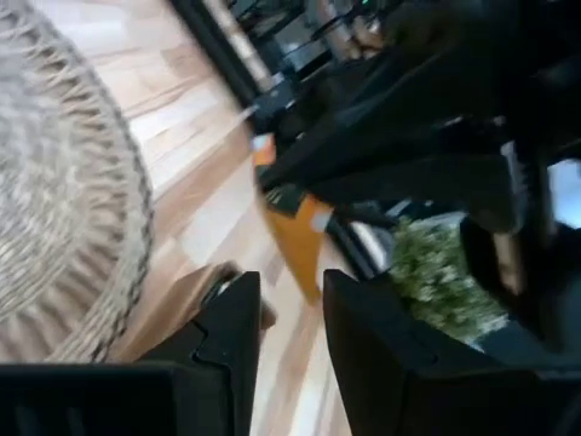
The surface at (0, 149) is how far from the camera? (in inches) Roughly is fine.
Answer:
10in
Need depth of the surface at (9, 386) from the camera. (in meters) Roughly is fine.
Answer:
0.03m
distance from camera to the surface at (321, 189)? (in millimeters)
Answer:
140mm
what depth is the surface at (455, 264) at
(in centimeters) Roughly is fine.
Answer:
53cm
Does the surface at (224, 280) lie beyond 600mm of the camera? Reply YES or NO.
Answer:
NO
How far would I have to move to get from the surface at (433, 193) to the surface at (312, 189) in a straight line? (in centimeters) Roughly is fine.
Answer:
4cm
